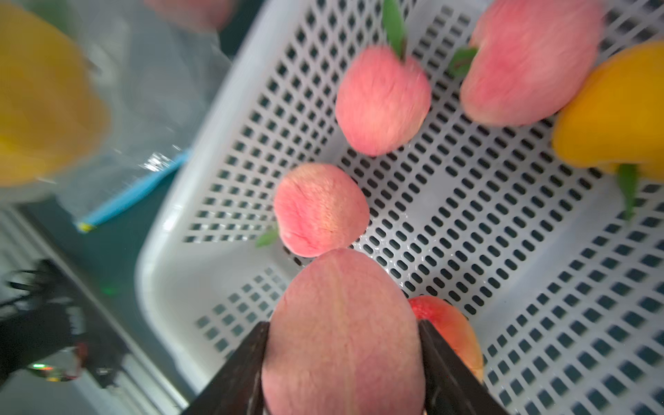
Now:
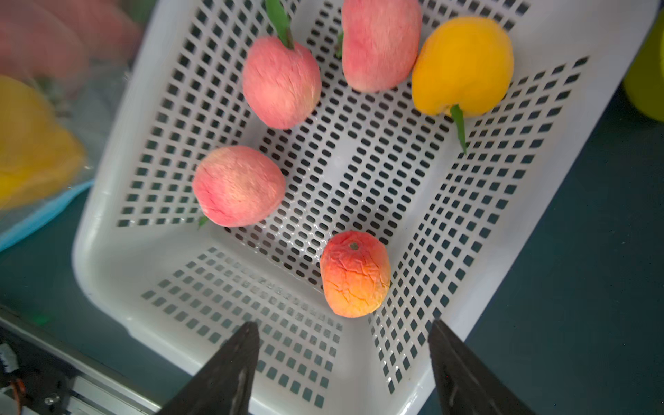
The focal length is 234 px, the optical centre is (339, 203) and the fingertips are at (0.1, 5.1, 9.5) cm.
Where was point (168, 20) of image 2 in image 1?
[274, 21]
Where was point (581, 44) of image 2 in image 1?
out of view
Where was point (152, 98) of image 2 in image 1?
[242, 109]
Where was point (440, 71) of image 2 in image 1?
[632, 116]
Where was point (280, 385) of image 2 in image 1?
out of view
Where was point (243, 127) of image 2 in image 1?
[324, 144]
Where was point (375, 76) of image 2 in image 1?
[516, 110]
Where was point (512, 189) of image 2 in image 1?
out of view
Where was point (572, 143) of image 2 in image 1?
out of view
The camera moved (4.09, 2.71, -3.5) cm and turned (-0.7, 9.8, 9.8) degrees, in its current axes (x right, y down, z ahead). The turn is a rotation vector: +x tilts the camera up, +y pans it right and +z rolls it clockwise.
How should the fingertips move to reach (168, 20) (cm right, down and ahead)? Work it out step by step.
In image 1: (274, 21)
Lens distortion: small, but non-square pixels can throw off triangulation
Estimated depth ≈ 15.0 cm
Right of the camera ≈ -11.1 cm
Down from the camera ≈ -11.0 cm
From the fingertips = (right, down, depth) - fingertips = (-11.1, -11.0, 15.0) - (0.1, 5.1, 9.5) = (-11.2, -16.1, 5.5) cm
Between the fingers? no
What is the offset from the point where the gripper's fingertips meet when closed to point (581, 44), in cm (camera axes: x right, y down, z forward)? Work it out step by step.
In image 1: out of view, so can't triangulate
Estimated depth ≈ 14.6 cm
Right of the camera ≈ 15.2 cm
Down from the camera ≈ -9.3 cm
From the fingertips = (right, down, depth) - fingertips = (15.2, -9.3, 14.6) - (0.1, 5.1, 9.5) = (15.1, -14.4, 5.1) cm
Between the fingers? no
